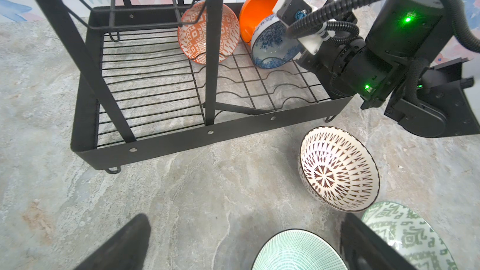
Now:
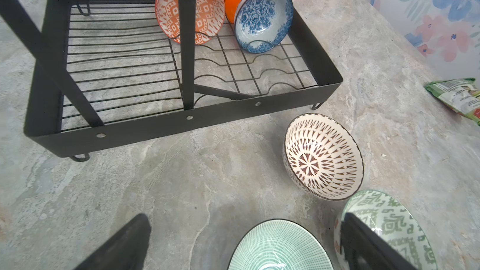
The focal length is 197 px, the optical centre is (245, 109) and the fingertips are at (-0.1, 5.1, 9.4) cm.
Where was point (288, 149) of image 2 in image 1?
[303, 162]
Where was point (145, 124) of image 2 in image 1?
[170, 139]
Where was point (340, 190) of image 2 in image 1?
[356, 202]
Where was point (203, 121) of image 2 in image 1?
[222, 135]
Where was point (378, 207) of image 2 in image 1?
[397, 219]
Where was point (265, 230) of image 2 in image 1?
[283, 240]
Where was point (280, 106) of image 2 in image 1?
[294, 119]
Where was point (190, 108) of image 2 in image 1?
[211, 124]
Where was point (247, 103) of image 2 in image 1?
[263, 117]
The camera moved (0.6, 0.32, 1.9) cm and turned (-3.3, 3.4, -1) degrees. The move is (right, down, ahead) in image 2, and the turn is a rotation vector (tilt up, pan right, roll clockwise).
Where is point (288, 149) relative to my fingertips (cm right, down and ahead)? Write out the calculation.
Same point in image 1: (303, 162)
Lens distortion: small
Corrected for the turn = (303, 162) rotated by (3.3, -3.4, 1) degrees = (289, 150)
Shift in x = 289 - 288 = 1 px, too small to triangulate
Depth ≈ 29.7 cm
Right of the camera ≈ 6.5 cm
Down from the camera ≈ 5.6 cm
From the fingertips = (right, down, depth) - fingertips = (6.5, 5.6, 29.7) - (-0.1, 5.1, 9.4) = (6.6, 0.5, 20.3) cm
Between the fingers? no
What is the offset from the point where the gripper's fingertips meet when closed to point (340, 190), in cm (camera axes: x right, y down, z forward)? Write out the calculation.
Same point in image 1: (356, 202)
Lens distortion: small
Corrected for the turn = (356, 202) rotated by (3.3, -3.4, 1) degrees = (337, 188)
Shift in x = 337 - 340 = -3 px, too small to triangulate
Depth ≈ 25.9 cm
Right of the camera ≈ 12.5 cm
Down from the camera ≈ 9.9 cm
From the fingertips = (right, down, depth) - fingertips = (12.5, 9.9, 25.9) - (-0.1, 5.1, 9.4) = (12.6, 4.8, 16.5) cm
Between the fingers? no
